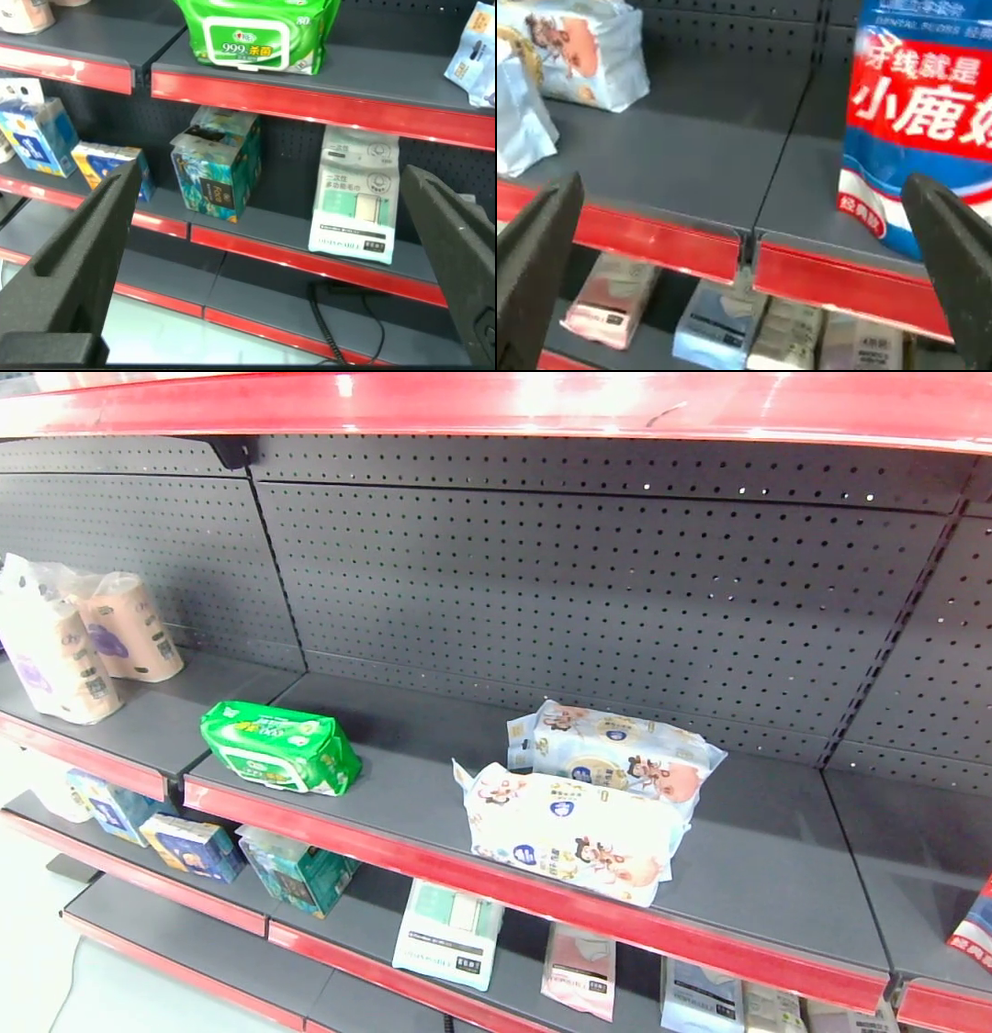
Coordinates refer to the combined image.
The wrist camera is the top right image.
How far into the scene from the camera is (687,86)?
0.49 m

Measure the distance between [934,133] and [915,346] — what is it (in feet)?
1.44

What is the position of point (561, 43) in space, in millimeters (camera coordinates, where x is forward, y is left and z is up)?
(406, 181, 139)

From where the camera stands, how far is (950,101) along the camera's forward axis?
0.26 m

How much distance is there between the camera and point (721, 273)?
331mm

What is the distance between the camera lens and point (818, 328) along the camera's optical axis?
0.68 meters

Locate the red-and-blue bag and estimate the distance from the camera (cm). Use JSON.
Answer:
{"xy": [975, 106], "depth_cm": 26.0}

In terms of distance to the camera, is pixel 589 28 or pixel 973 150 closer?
pixel 973 150

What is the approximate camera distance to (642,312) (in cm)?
70.7

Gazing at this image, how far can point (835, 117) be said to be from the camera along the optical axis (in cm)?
44.8

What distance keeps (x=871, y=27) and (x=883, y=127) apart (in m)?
0.06

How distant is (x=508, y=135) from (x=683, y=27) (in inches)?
11.07

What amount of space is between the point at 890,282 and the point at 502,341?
0.26 metres

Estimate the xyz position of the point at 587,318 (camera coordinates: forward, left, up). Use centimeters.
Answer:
(67.8, 26.3, -22.4)

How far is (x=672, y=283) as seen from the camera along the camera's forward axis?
0.76 metres

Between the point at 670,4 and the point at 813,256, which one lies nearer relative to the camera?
the point at 813,256

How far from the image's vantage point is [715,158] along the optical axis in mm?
392

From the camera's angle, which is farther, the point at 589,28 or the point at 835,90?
the point at 835,90
